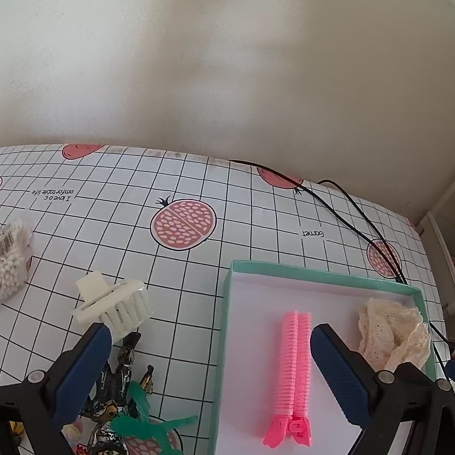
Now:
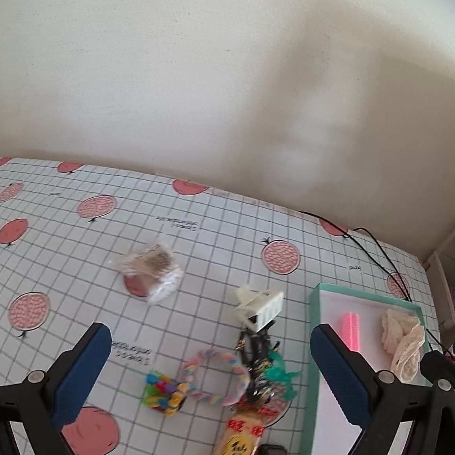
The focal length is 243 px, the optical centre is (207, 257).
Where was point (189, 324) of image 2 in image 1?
[34, 332]
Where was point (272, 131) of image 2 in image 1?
[180, 62]
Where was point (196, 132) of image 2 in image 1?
[92, 85]
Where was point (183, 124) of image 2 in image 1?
[78, 79]
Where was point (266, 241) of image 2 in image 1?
[164, 202]
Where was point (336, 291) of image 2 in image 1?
[265, 272]
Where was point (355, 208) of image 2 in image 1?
[314, 153]
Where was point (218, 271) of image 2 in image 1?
[81, 252]
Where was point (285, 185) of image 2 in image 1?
[210, 130]
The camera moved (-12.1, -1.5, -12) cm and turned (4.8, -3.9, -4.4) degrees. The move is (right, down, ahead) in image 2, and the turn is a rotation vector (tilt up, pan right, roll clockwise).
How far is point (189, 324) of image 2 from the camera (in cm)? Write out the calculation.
Same point in image 1: (34, 332)
Lens distortion: too large to triangulate
Depth by eye ≈ 28.8 cm
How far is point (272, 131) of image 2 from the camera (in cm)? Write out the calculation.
Same point in image 1: (180, 62)
Lens distortion: too large to triangulate
Depth by eye ≈ 40.1 cm
